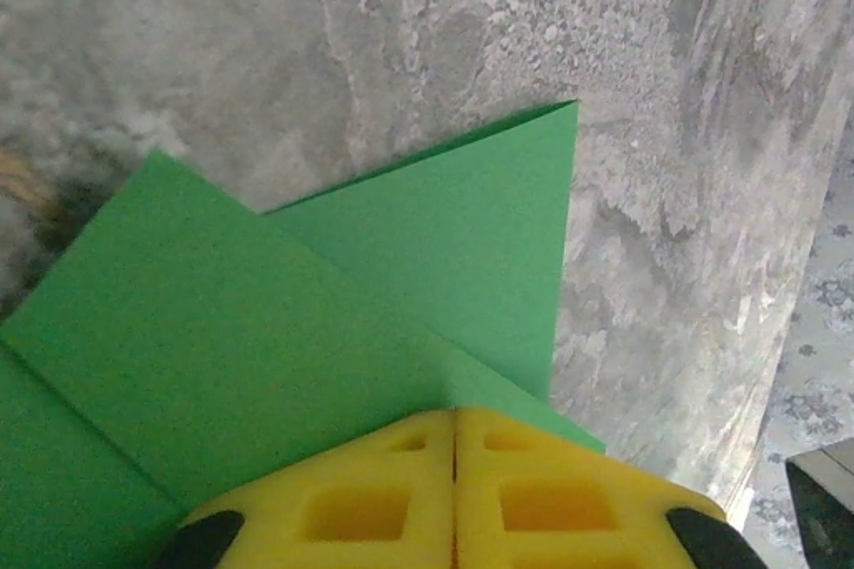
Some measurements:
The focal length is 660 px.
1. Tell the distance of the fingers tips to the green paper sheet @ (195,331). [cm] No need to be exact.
5
